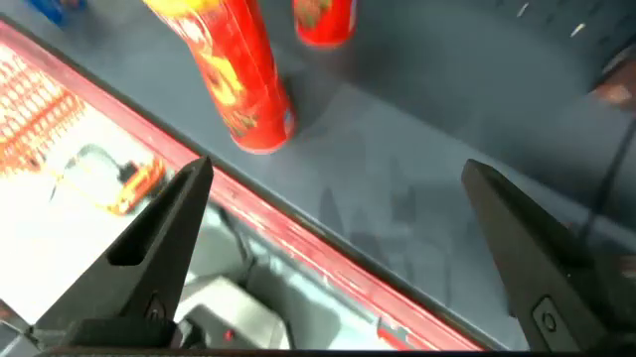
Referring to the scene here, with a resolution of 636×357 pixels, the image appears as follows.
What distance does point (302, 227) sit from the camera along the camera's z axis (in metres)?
0.28

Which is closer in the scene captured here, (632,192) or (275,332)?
(632,192)

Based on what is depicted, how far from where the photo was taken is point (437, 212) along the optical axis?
281 millimetres

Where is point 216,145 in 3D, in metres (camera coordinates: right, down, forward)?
(-0.100, -0.033, 0.322)

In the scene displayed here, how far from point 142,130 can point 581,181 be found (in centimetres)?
43.1

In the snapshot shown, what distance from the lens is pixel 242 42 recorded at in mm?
185

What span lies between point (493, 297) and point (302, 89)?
0.848ft

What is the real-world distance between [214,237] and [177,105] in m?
0.91

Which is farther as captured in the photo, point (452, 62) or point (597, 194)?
point (452, 62)

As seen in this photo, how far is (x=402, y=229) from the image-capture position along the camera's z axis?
0.907ft

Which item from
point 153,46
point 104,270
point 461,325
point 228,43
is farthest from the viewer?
point 153,46

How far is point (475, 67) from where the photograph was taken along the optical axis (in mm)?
336

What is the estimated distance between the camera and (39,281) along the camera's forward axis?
1151 millimetres

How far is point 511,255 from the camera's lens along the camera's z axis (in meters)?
0.09

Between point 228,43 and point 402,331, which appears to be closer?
point 228,43

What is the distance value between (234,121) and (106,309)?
0.670ft

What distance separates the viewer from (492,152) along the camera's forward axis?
300 mm

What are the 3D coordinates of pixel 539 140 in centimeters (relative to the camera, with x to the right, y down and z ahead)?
(20.9, -3.6, 30.1)

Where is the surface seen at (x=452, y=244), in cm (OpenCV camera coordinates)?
(11.4, 5.5, 27.0)

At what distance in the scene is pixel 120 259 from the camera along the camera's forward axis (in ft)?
0.26

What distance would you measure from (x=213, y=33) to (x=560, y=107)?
0.33 metres

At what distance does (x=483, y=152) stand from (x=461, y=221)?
0.07 m

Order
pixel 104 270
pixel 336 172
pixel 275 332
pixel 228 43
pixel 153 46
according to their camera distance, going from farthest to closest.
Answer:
1. pixel 275 332
2. pixel 153 46
3. pixel 336 172
4. pixel 228 43
5. pixel 104 270
